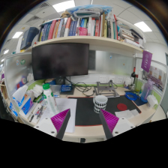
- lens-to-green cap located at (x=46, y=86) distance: 30.9 centimeters
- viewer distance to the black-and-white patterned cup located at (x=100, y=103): 35.6 centimeters
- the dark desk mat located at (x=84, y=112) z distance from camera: 40.0 centimeters
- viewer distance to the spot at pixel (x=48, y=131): 5.5 centimeters
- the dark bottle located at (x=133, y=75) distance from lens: 64.1 centimeters
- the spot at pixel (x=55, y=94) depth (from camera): 55.4 centimeters
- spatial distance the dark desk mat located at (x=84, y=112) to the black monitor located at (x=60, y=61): 47.3 centimeters
